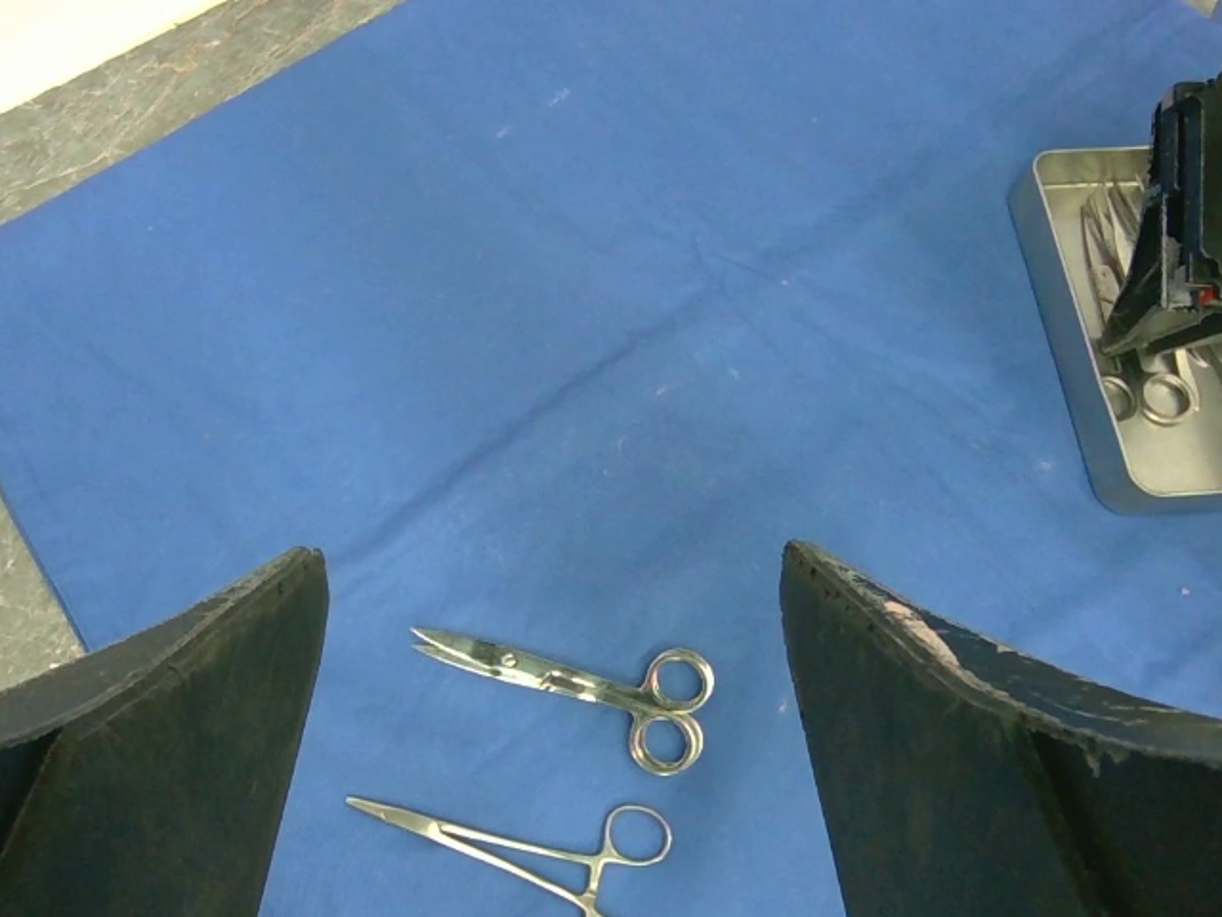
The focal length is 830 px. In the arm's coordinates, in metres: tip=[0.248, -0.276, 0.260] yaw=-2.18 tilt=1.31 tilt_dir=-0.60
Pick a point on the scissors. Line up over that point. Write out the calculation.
Scissors: at (495, 660)
Going straight down, the gripper lands at: (573, 722)
Offset right in the picture ≈ -0.036 m
Offset up in the picture ≈ 0.026 m
Picture right, in the arm's axes = (cos(yaw), sin(yaw)) = (cos(-2.18), sin(-2.18)) = (-0.572, -0.820)
Picture up, in the arm's axes = (-sin(yaw), cos(yaw)) = (0.820, -0.572)
Move = offset right · picture right + offset up · picture up = -0.036 · (-0.572, -0.820) + 0.026 · (0.820, -0.572) = (0.042, 0.015) m
New position = tip + move = (0.248, -0.276) + (0.042, 0.015) = (0.290, -0.261) m
Length of the move = √(0.042² + 0.015²) = 0.045 m
Lined up before the move (within 0.02 m)? 0.045 ≥ 0.02, so no
